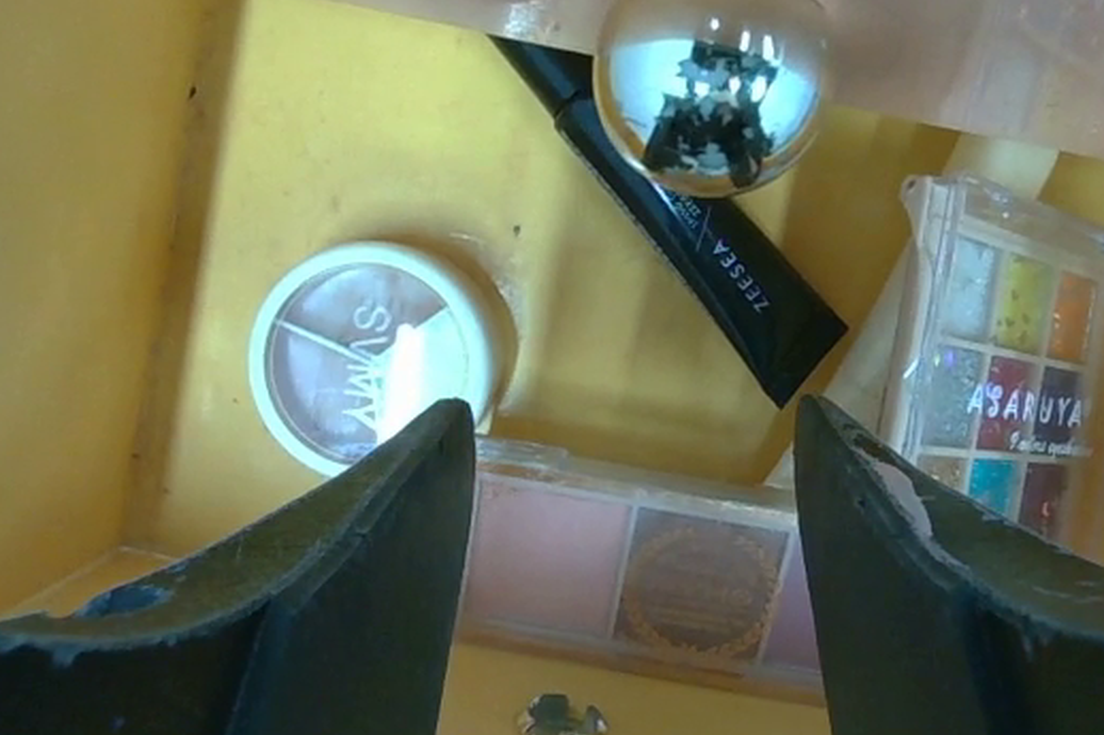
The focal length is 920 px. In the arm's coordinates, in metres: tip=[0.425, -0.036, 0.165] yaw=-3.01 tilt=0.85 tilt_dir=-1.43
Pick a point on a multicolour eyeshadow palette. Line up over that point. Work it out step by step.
Multicolour eyeshadow palette: pixel (1021, 275)
Going straight down, the gripper lands at: (635, 385)
Error right in the picture ≈ 0.073 m
Error up in the picture ≈ 0.023 m
Picture right, in the arm's axes = (cos(yaw), sin(yaw)) = (cos(-3.01), sin(-3.01)) = (-0.991, -0.131)
Picture up, in the arm's axes = (-sin(yaw), cos(yaw)) = (0.131, -0.991)
Move = error right × picture right + error up × picture up = 0.073 × (-0.991, -0.131) + 0.023 × (0.131, -0.991) = (-0.069, -0.032) m
Goal = tip + move = (0.425, -0.036) + (-0.069, -0.032) = (0.356, -0.068) m
Distance to move = √((-0.069)² + (-0.032)²) = 0.076 m
Already lined up (within 0.02 m)? 0.076 ≥ 0.02, so no
